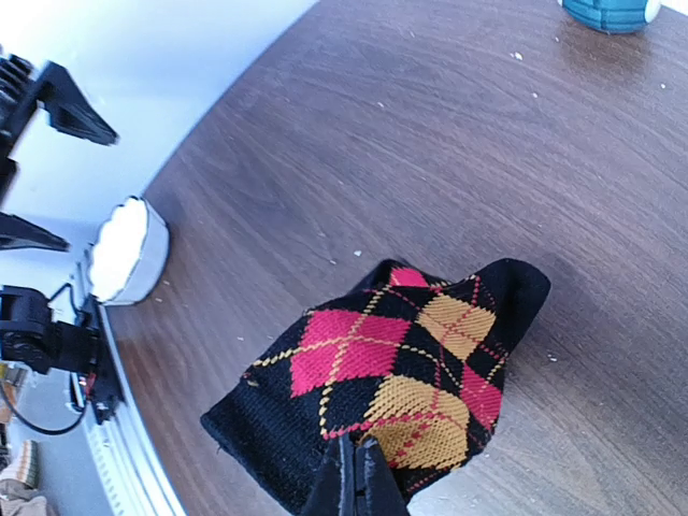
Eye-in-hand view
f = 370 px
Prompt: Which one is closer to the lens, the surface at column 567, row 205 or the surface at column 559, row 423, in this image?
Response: surface at column 559, row 423

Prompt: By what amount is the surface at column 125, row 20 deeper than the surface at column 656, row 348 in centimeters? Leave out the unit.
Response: 20.2

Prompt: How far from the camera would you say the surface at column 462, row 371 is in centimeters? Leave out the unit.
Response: 11.7

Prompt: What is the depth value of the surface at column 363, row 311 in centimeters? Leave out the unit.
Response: 11.3

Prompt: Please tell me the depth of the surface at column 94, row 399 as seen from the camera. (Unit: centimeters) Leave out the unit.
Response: 36.0

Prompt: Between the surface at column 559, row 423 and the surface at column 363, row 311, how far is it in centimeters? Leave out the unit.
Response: 15.8

